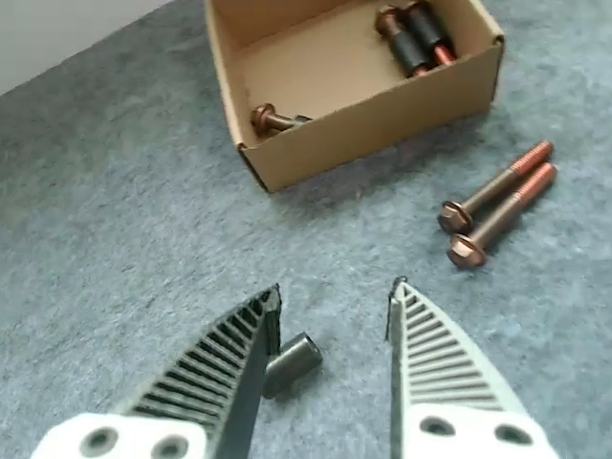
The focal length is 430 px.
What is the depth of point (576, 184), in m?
0.227
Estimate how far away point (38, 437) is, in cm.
25.2
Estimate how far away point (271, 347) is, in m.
0.123
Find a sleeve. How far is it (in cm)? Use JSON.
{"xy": [295, 361], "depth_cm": 21.3}
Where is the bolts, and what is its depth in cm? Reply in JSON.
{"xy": [503, 215], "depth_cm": 22.1}
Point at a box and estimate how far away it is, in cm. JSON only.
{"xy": [363, 134], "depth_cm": 25.6}
